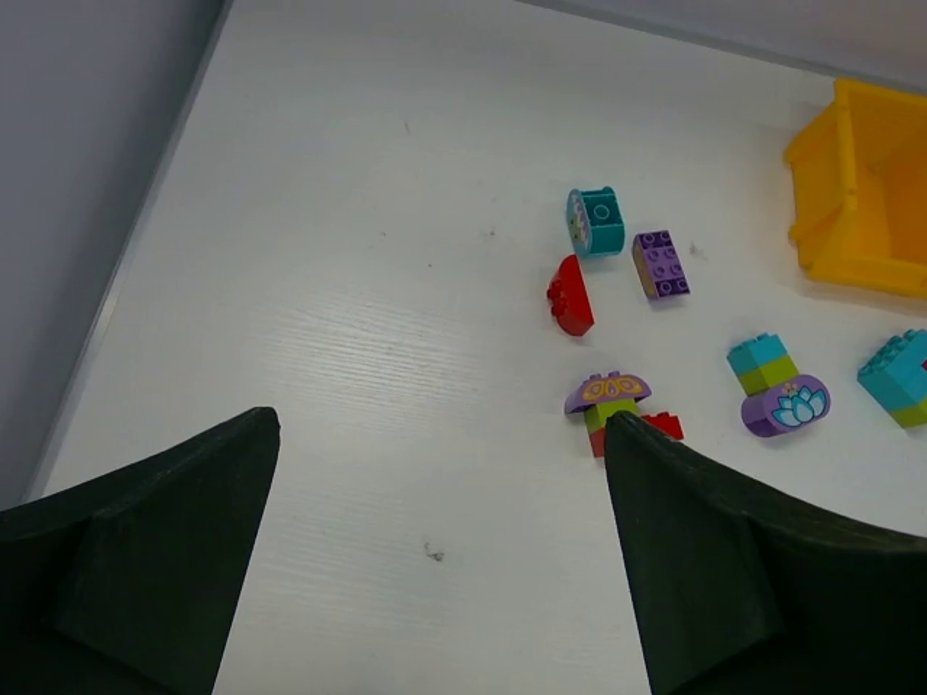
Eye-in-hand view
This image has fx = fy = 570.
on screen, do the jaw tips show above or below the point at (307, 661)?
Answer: above
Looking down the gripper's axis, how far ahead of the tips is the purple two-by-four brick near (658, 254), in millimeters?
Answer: 300
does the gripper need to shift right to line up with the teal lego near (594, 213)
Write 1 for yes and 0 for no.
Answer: 1
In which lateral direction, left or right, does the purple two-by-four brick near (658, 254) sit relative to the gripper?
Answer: right
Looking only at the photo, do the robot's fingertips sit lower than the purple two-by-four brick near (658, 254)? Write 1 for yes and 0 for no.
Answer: 1
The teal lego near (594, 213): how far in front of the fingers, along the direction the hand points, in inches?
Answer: 12.3
